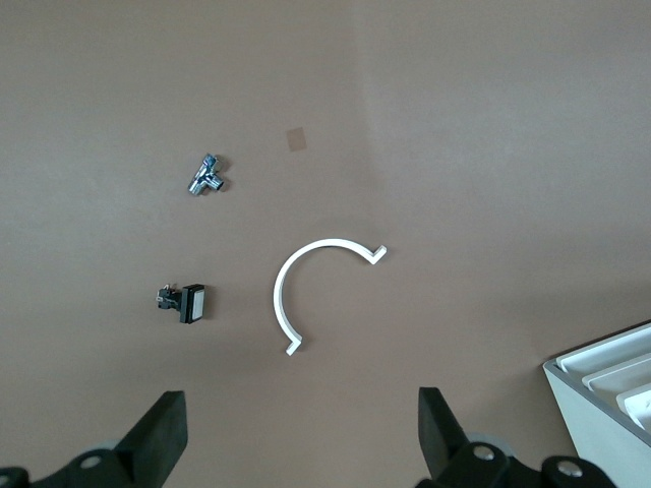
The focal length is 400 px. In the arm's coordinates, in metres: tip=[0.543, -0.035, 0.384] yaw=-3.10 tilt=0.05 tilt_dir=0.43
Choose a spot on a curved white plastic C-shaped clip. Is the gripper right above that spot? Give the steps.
Curved white plastic C-shaped clip: at (327, 243)
Spot straight below the gripper: (333, 263)
Offset right in the picture ~ -0.008 m
Offset up in the picture ~ 0.028 m
Picture right, in the arm's axes = (cos(yaw), sin(yaw)) = (cos(-3.10), sin(-3.10)) = (-0.999, -0.042)
Picture up, in the arm's axes = (-sin(yaw), cos(yaw)) = (0.042, -0.999)
Move = offset right * picture right + offset up * picture up = -0.008 * (-0.999, -0.042) + 0.028 * (0.042, -0.999) = (0.009, -0.028) m
New position = tip + move = (0.543, -0.035) + (0.009, -0.028) = (0.552, -0.063) m
Distance to move = sqrt(0.009**2 + (-0.028)**2) = 0.029 m
Lined up (within 0.02 m)? 0.029 >= 0.02, so no
